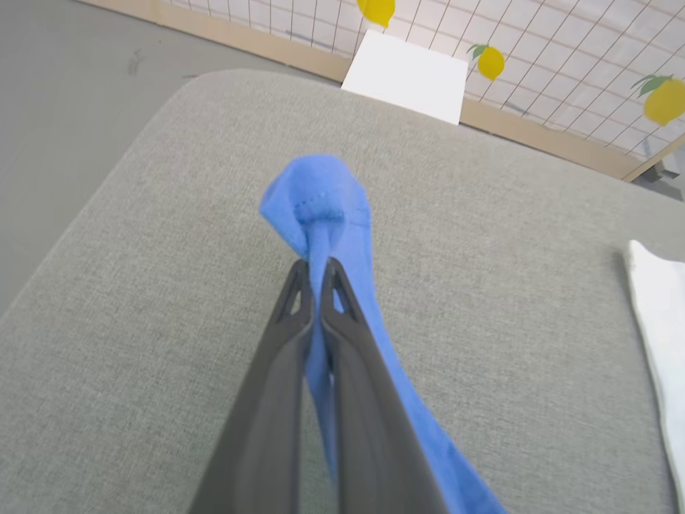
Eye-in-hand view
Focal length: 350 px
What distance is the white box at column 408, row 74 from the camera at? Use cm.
66.4
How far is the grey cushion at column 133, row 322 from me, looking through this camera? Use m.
0.190
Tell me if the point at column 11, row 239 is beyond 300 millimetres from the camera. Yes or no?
yes
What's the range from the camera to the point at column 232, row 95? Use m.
0.285
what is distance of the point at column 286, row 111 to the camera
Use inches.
11.0
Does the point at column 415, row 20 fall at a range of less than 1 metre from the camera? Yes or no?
yes
